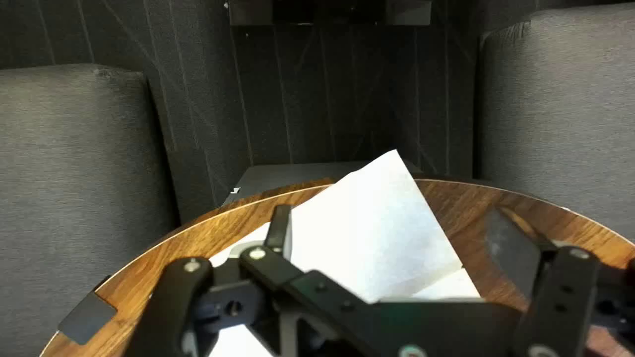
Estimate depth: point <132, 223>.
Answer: 105.3 cm from the camera.
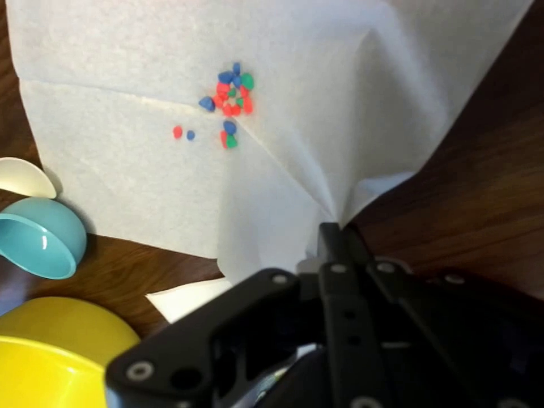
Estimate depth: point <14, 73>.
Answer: 23.5 cm from the camera.
